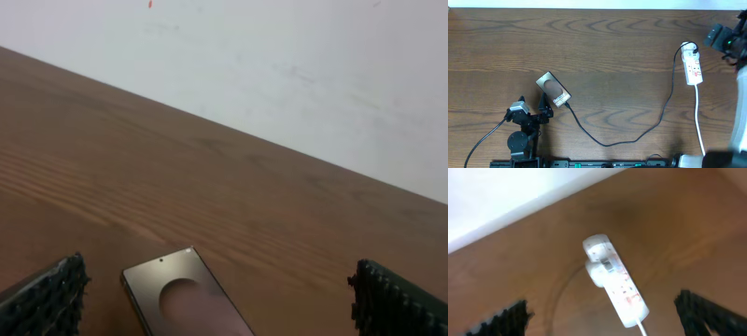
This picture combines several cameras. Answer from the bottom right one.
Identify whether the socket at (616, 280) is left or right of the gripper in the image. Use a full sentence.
Horizontally, the socket at (616, 280) is offset from the gripper to the right.
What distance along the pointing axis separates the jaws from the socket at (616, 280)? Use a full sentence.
The remaining forward travel before the fingers are even with the socket at (616, 280) is 22.5 centimetres.
